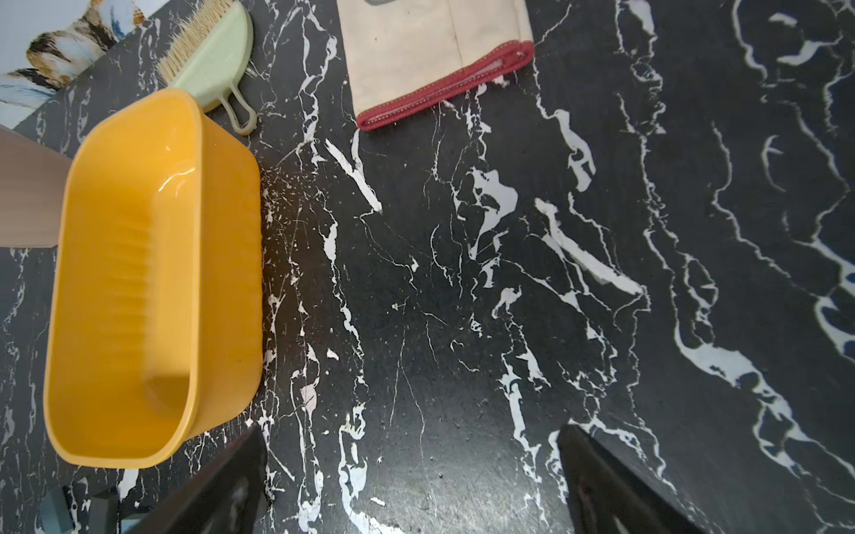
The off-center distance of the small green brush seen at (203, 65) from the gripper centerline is 0.220 m left.
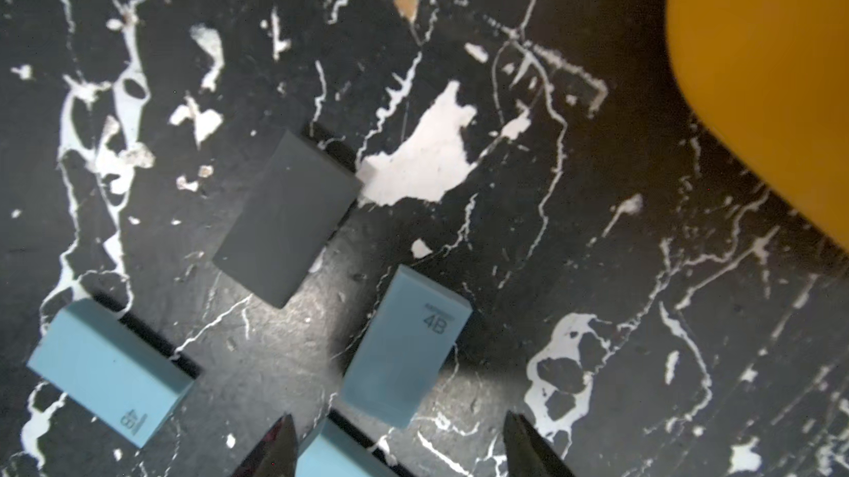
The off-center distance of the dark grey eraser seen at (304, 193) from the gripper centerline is 0.029 m left.
